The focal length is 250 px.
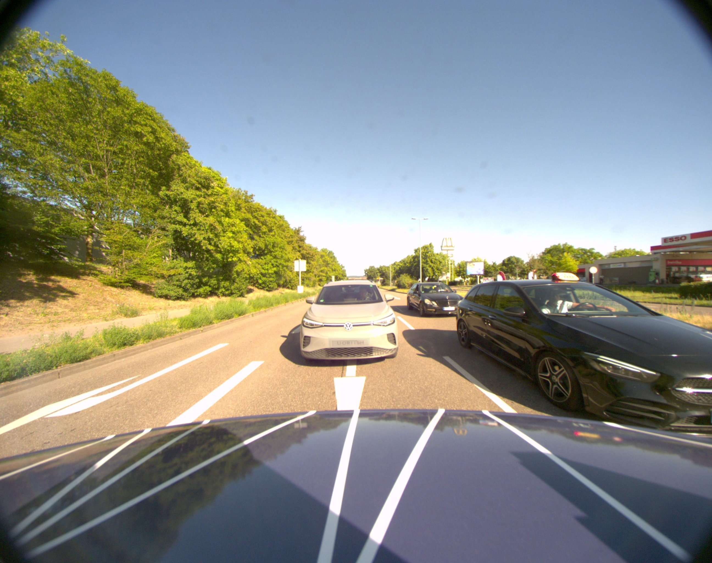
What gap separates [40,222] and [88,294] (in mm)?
3355

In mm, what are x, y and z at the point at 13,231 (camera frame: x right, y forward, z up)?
(-12934, 9404, 1997)

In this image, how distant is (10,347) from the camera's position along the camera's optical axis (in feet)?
20.5

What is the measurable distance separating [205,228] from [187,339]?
883 centimetres

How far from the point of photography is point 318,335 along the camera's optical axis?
4424 millimetres

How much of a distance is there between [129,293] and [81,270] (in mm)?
3308

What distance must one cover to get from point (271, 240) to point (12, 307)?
778 inches

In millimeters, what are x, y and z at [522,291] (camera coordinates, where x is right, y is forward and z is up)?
(2865, 4344, -119)

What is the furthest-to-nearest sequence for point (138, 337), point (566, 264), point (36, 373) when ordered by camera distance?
point (566, 264) → point (138, 337) → point (36, 373)

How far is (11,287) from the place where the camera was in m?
9.45

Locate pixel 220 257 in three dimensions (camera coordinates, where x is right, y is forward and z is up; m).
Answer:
(-9.55, 17.43, 1.90)

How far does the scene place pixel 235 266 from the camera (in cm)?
2053

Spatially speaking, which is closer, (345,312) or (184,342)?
(345,312)

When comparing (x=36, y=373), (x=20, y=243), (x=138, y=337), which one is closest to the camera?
(x=36, y=373)

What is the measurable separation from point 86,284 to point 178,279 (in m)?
3.67

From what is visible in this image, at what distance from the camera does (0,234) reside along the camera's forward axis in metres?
10.5

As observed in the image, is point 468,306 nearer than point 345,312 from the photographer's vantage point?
No

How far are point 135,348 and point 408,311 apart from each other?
1120 cm

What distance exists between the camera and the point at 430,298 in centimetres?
1069

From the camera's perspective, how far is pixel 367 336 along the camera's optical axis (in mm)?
4306

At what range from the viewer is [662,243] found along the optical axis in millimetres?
28521

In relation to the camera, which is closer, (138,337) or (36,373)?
(36,373)

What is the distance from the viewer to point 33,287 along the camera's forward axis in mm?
10046
